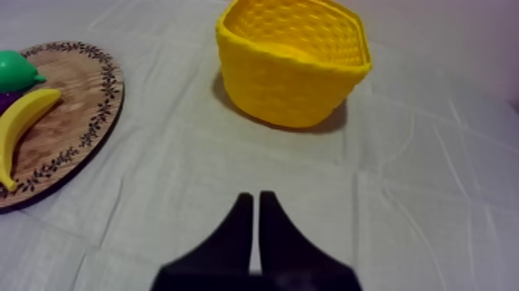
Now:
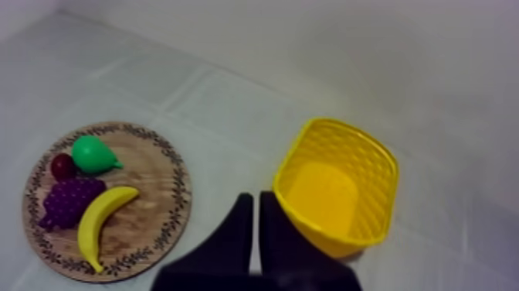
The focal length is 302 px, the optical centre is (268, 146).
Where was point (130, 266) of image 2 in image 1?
[50, 174]
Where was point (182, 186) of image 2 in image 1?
[112, 78]
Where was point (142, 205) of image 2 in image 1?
[66, 109]
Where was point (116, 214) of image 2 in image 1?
[36, 126]
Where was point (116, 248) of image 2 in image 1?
[34, 160]
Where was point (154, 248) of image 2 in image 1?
[80, 146]
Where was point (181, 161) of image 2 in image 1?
[110, 58]
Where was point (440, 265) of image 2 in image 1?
[438, 135]
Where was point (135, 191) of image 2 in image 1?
[55, 92]
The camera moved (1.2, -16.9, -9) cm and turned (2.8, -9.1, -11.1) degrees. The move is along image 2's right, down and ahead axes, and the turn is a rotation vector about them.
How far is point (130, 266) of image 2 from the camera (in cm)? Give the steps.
Match in image 1: (50, 174)
Lens distortion: too large to triangulate
Estimated depth ≈ 37.3 cm
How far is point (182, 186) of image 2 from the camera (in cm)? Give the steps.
Match in image 1: (112, 78)
Lens distortion: too large to triangulate
Estimated depth ≈ 47.7 cm
